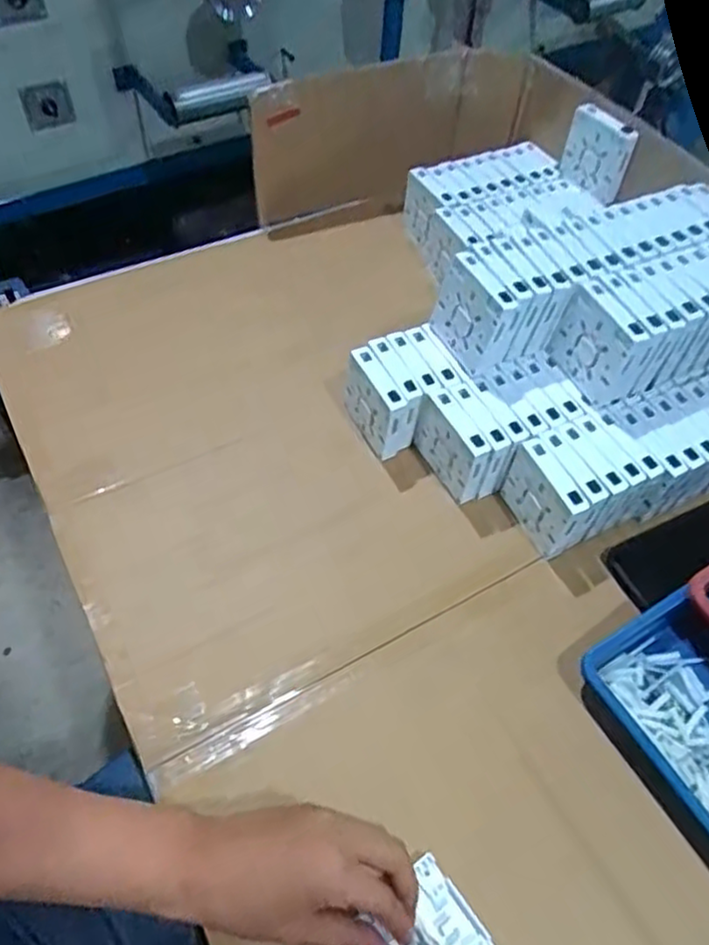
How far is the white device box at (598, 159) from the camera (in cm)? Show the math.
Endpoints: (610, 115), (583, 189)
Physical size ≈ 9.7 cm
Size in the image = √((610 − 583)² + (189 − 115)²) = 79 px
Focal length ≈ 680 px
Distance from the camera = focal length × physical size / size in the image = 680 × 9.7 / 79 = 83.5 cm
